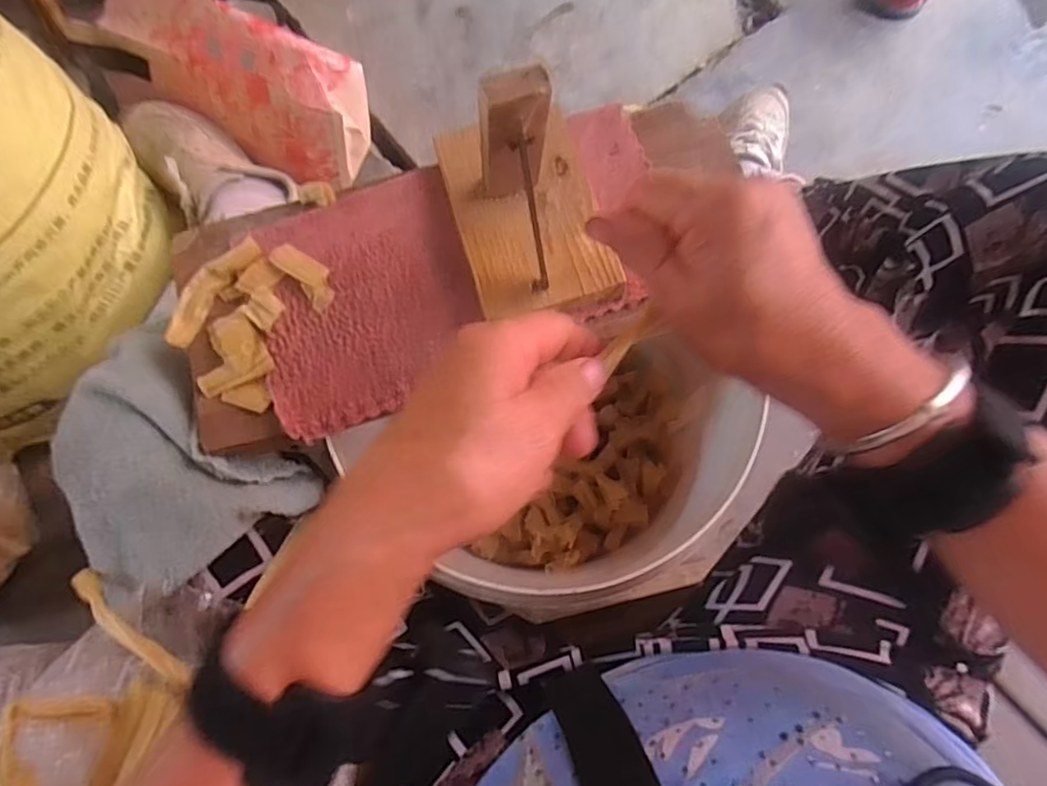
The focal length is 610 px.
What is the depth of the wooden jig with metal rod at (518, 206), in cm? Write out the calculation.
Endpoints: (495, 73), (568, 311)
Physical size: about 14.2 cm
Size in pixels = sqrt((568 - 495)^2 + (311 - 73)^2) = 249 px
Distance from the camera = focal length * physical size / size in pixels = 610 * 14.2 / 249 = 34.8 cm
